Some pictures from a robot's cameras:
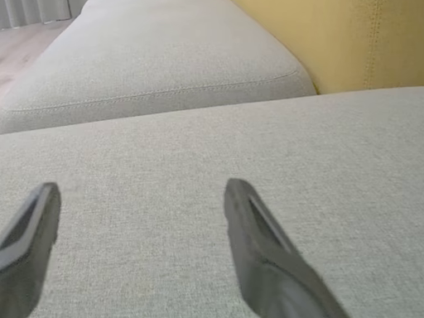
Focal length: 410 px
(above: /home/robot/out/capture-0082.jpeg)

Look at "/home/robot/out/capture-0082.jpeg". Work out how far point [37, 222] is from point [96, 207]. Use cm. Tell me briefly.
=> Point [37, 222] and point [96, 207] sit about 21.2 centimetres from each other.
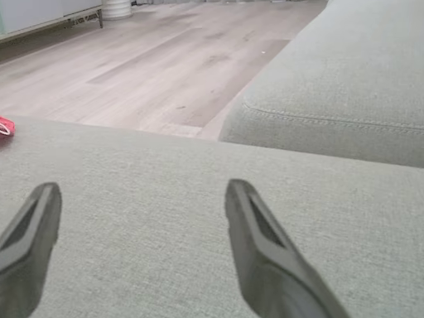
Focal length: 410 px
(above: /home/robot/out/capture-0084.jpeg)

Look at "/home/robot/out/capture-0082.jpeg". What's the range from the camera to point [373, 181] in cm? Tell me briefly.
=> The camera depth at point [373, 181] is 31.6 centimetres.
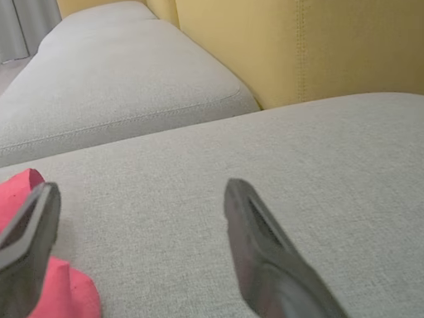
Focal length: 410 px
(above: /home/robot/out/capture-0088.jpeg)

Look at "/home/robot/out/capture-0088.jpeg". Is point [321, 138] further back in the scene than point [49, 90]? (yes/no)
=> no
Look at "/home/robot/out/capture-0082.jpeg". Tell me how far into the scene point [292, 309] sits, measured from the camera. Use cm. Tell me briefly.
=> In camera coordinates, point [292, 309] has a depth of 7.5 centimetres.
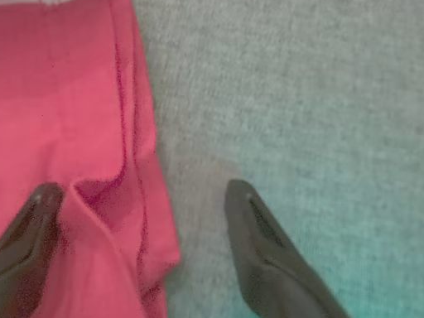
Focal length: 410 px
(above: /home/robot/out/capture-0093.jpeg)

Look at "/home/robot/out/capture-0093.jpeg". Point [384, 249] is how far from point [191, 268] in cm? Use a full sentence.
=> The actual distance between point [191, 268] and point [384, 249] is close to 4.2 centimetres.
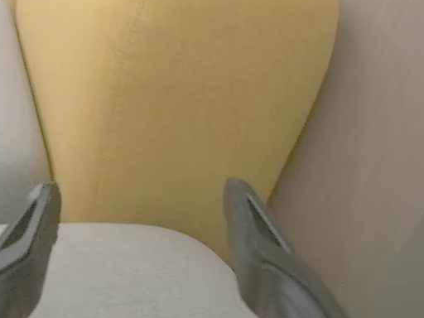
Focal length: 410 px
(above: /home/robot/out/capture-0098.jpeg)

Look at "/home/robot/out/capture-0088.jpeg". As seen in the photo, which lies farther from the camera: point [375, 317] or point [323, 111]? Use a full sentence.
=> Given point [375, 317] and point [323, 111], the farther one from the lens is point [323, 111].
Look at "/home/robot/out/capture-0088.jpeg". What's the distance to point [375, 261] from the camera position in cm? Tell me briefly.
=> The distance between the lens and point [375, 261] is 27.4 centimetres.
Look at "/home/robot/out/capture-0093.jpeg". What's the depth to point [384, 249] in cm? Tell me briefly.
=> The z-distance from the camera to point [384, 249] is 9.7 centimetres.
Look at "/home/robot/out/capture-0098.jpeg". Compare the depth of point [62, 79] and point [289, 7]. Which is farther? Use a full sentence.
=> As for point [62, 79] and point [289, 7], the farther away is point [62, 79].
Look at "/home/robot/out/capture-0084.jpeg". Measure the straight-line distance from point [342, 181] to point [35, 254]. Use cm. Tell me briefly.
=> Point [342, 181] and point [35, 254] sit about 28.3 centimetres from each other.
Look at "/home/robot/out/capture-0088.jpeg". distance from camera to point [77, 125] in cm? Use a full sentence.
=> The distance between the camera and point [77, 125] comes out to 68.7 centimetres.
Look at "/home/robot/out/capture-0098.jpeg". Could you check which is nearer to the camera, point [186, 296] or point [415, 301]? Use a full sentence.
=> Measured from the camera, the closer of point [186, 296] and point [415, 301] is point [186, 296].
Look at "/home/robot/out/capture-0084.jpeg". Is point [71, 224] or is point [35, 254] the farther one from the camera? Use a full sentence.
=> Of point [71, 224] and point [35, 254], the one with the larger depth is point [71, 224].
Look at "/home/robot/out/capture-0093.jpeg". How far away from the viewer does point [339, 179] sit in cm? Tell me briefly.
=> Point [339, 179] has a depth from the camera of 10.1 centimetres.
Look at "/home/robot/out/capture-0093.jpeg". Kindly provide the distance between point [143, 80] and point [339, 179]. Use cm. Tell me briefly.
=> Straight-line distance, point [143, 80] to point [339, 179]: 5.3 centimetres.
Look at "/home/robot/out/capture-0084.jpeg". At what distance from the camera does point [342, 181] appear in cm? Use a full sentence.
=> Seen from the camera, point [342, 181] lies at a depth of 33.2 centimetres.
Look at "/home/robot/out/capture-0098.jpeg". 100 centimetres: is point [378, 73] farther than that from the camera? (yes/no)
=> no
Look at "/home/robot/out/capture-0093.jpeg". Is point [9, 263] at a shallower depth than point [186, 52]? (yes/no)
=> yes
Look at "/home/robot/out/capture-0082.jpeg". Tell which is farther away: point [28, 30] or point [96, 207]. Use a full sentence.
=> Depth comparison of point [28, 30] and point [96, 207]: the farther is point [28, 30].
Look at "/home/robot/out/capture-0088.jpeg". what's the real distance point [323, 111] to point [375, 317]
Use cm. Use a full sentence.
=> In the real scene, point [323, 111] and point [375, 317] are separated by 30.7 centimetres, point to point.
